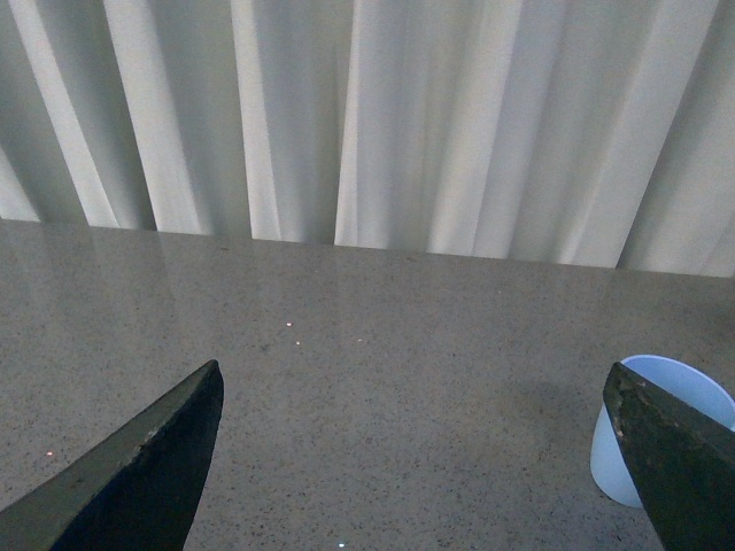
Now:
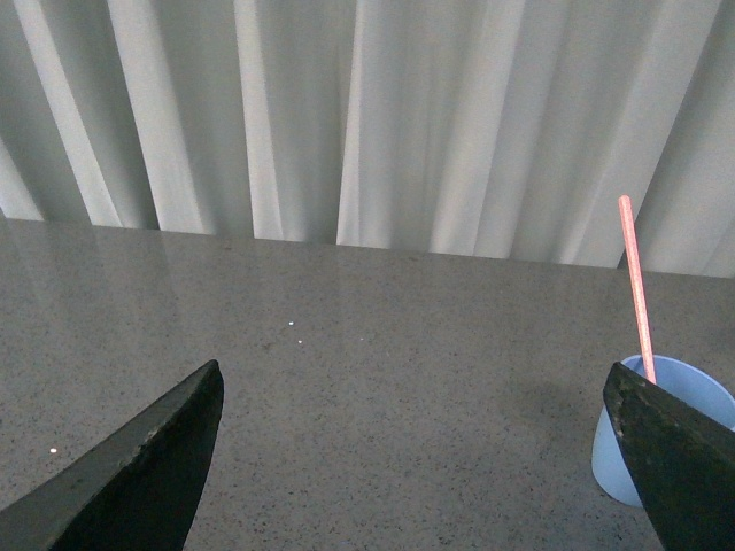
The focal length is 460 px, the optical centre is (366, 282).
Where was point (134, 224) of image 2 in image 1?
[131, 225]
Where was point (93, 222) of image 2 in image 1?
[90, 223]
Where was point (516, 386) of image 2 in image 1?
[514, 386]
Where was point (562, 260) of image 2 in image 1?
[560, 259]
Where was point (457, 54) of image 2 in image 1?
[455, 54]
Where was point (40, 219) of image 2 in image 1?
[37, 220]
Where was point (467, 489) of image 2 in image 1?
[466, 491]
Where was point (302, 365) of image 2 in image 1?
[300, 366]
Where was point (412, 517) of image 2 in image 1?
[411, 519]
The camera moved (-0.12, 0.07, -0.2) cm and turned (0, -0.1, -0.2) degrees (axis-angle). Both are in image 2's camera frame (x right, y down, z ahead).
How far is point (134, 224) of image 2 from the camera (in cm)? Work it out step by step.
Same point in image 1: (131, 225)
Lens distortion: small
Corrected for the turn = (131, 225) rotated by (0, 0.1, 0.2) degrees = (132, 224)
Disparity in x = 132 - 134 = -2 px, too small to triangulate
Estimated depth ≈ 75.2 cm
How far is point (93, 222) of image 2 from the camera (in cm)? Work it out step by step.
Same point in image 1: (90, 223)
Lens distortion: small
Corrected for the turn = (90, 223) rotated by (0, 0.1, 0.2) degrees = (91, 222)
Disparity in x = 91 - 93 = -2 px, too small to triangulate
Estimated depth ≈ 76.3 cm
